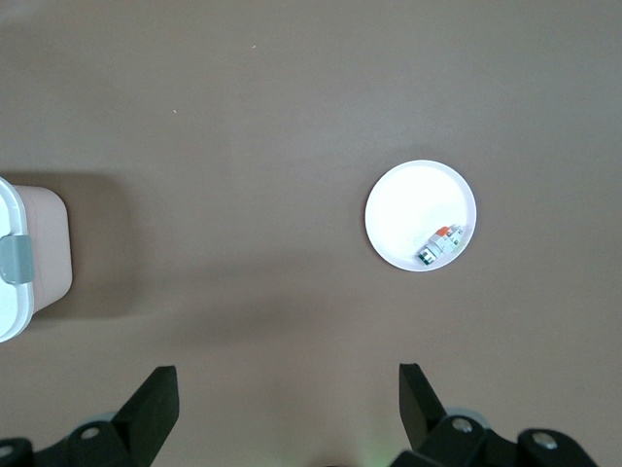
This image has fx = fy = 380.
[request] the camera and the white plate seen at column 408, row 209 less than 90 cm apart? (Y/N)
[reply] Y
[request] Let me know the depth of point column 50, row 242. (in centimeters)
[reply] 57 cm
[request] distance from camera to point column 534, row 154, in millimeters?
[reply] 623 mm
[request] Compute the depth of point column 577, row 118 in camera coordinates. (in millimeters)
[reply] 615 mm
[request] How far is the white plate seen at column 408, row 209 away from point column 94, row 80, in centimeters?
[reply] 56 cm
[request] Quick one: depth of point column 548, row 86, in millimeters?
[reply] 610 mm
